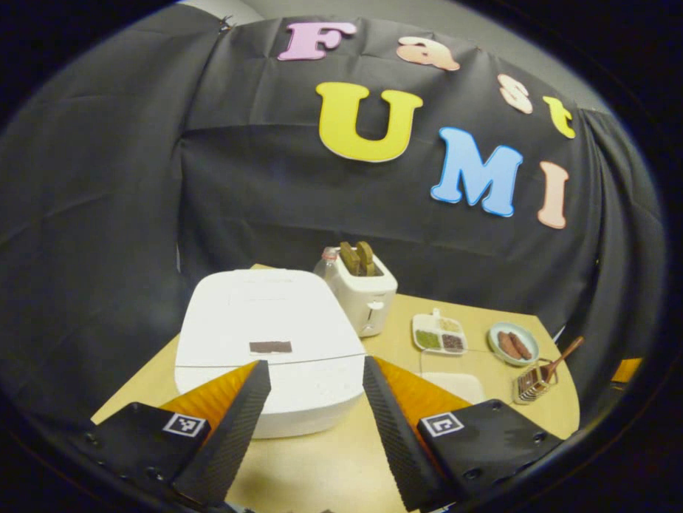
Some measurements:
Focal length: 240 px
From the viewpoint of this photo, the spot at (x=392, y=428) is 7.0 centimetres away.
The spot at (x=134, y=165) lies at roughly 52.0 centimetres from the camera.
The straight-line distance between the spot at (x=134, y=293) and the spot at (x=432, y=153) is 124.0 centimetres.
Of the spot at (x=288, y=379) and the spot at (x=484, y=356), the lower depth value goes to the spot at (x=288, y=379).
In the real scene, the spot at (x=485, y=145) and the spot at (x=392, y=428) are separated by 99.5 centimetres, point to point.
